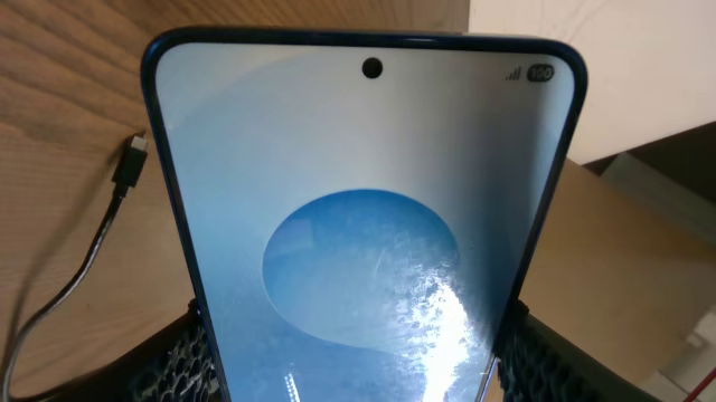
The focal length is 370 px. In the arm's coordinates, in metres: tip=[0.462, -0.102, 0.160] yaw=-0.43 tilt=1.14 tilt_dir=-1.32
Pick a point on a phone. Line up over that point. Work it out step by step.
Phone: at (361, 146)
Where the gripper would land: (357, 329)
Error right in the image ~ 0.026 m
Error up in the image ~ 0.041 m
Image right, in the arm's axes = (cos(yaw), sin(yaw)) = (cos(-0.43), sin(-0.43)) = (0.909, -0.417)
Image up, in the arm's axes = (-sin(yaw), cos(yaw)) = (0.417, 0.909)
Move = error right * image right + error up * image up = 0.026 * (0.909, -0.417) + 0.041 * (0.417, 0.909) = (0.041, 0.026) m
New position = tip + move = (0.462, -0.102) + (0.041, 0.026) = (0.503, -0.076) m
Distance to move = sqrt(0.041**2 + 0.026**2) = 0.049 m
Lined up before the move (within 0.02 m)? 0.049 >= 0.02, so no
